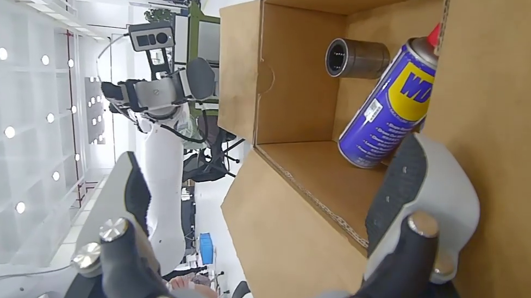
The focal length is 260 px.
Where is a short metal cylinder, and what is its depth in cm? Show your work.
Location: (357, 57)
Edge pixels: (355, 78), (359, 40)
Span in the image = √((359 − 355)² + (78 − 40)²) = 38 px
True span ≈ 4.9 cm
Distance from the camera = focal length × true span / span in the image = 260 × 4.9 / 38 = 33.5 cm
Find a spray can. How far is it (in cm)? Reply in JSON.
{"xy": [386, 109], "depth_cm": 28.2}
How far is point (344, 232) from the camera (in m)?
0.22
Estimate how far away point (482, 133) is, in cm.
9.9
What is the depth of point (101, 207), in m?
0.09
